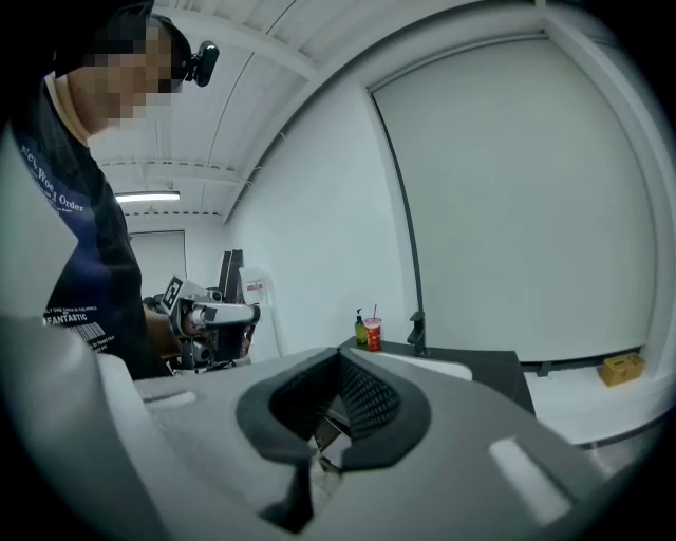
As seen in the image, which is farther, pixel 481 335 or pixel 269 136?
pixel 269 136

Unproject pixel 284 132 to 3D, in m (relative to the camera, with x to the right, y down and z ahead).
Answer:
(-0.628, -1.549, 1.411)

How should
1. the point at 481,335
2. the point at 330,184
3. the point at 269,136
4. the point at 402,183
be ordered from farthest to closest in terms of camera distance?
the point at 269,136, the point at 330,184, the point at 402,183, the point at 481,335

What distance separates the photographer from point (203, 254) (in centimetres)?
301.7

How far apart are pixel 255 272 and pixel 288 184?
1.051 m

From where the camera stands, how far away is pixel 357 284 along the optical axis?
0.937 m

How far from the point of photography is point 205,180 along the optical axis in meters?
1.665

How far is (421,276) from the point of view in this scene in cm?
80.6

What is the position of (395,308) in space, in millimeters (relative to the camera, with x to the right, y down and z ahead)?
(282, 195, 777)

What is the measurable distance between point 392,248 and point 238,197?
2.960 m

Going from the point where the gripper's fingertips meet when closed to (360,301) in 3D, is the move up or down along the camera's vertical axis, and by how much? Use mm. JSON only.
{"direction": "down", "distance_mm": 136}

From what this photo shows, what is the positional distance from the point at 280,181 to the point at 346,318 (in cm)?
149.0

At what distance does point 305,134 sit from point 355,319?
1.598 metres

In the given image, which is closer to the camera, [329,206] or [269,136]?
[329,206]

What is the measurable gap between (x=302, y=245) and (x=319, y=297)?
1.453 feet

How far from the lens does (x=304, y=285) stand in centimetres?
129.8

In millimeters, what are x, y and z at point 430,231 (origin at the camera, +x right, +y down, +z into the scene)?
(471, -199, 756)

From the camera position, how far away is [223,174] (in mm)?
1827

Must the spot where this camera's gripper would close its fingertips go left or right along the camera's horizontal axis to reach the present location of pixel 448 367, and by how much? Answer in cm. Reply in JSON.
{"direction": "right", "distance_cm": 40.5}

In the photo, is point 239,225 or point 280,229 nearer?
point 280,229

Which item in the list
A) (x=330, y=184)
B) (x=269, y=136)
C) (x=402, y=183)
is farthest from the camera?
(x=269, y=136)

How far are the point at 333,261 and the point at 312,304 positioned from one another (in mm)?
429

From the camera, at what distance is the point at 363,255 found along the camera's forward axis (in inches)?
34.99

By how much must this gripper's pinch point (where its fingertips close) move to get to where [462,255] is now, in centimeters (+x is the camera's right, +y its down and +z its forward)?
(59.8, -12.4, 55.5)

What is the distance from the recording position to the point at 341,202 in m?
0.965

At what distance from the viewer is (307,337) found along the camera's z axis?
1.338 metres

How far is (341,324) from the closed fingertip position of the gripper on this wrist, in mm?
995
